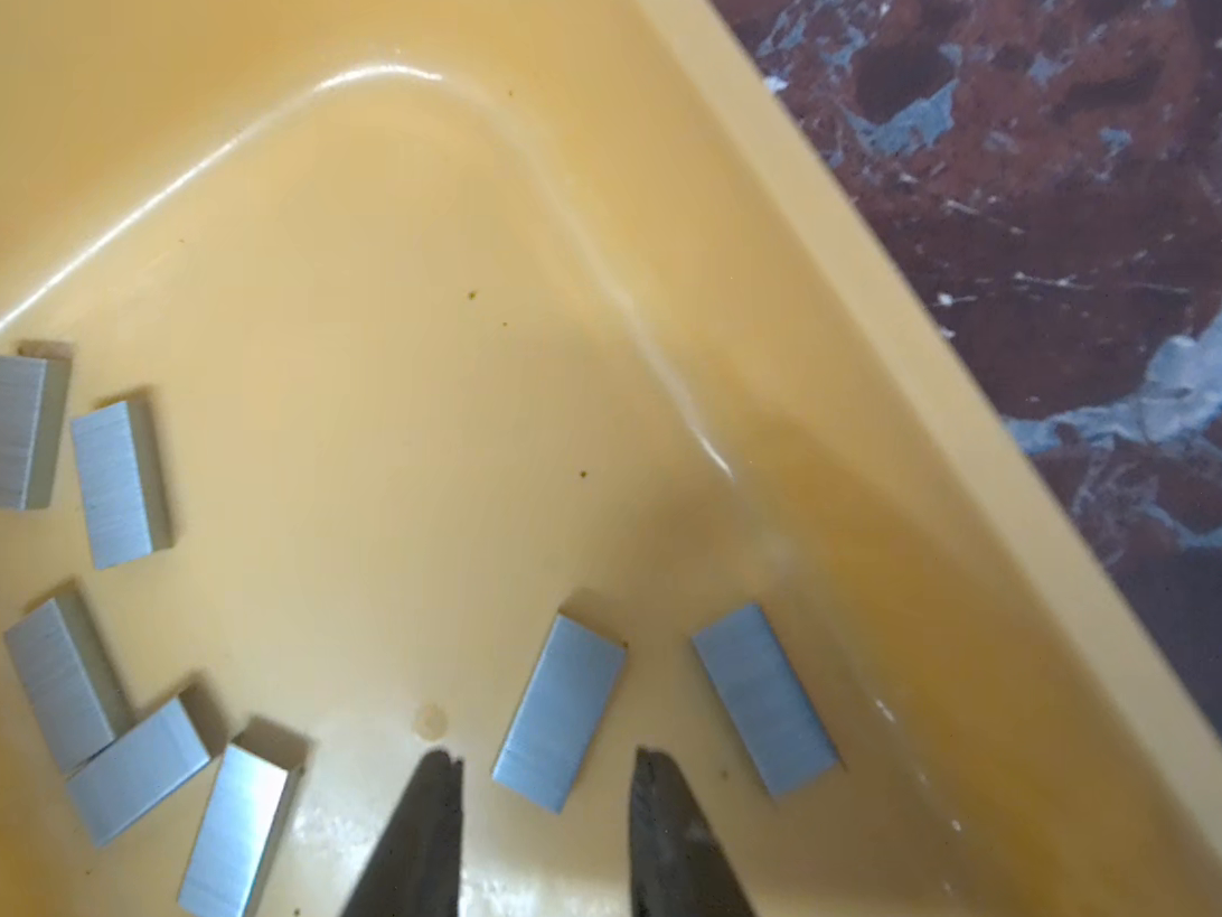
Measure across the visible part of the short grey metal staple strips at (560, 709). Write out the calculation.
Actual size ~ 2.8 cm
Opposite edges: (524, 796), (594, 632)
Size in pixels = sqrt((594 - 524)**2 + (796 - 632)**2) = 178 px
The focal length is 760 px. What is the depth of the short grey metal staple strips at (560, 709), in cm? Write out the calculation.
Depth = focal length * actual size / size in pixels = 760 * 2.8 / 178 = 12.0 cm
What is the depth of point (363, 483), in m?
0.138
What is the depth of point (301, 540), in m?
0.138
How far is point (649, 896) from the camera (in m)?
0.078
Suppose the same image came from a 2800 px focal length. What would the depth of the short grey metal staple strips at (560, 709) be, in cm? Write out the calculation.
Depth = focal length * actual size / size in pixels = 2800 * 2.8 / 178 = 44.0 cm
